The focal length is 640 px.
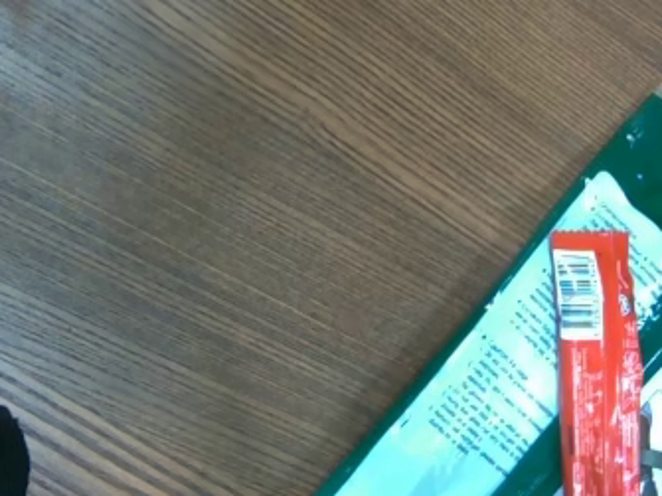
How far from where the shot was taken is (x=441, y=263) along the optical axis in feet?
0.788

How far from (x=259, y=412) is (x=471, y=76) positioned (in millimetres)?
146

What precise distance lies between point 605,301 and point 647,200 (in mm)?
50

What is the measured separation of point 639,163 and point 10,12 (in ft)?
0.768

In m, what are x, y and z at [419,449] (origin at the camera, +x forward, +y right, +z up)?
(0.232, 0.032, -0.072)

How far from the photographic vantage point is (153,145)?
22.1cm

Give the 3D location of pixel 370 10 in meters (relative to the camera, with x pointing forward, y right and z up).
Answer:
(0.229, 0.014, 0.086)

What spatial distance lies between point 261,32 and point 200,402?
5.19 inches

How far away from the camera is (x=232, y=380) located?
23.2 cm

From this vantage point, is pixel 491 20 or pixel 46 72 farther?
pixel 491 20

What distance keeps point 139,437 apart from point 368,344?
0.086 metres

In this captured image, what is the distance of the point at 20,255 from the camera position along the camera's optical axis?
217 millimetres

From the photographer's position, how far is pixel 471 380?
23.3 cm

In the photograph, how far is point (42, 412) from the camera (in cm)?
22.3

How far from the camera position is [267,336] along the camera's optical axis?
232mm

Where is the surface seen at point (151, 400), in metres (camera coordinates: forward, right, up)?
(0.228, -0.062, -0.052)

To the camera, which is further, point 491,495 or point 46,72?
point 491,495

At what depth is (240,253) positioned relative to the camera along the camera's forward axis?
22.8 centimetres

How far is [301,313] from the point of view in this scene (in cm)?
23.4

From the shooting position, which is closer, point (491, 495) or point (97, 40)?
point (97, 40)

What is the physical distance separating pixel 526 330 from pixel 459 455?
5.1 cm
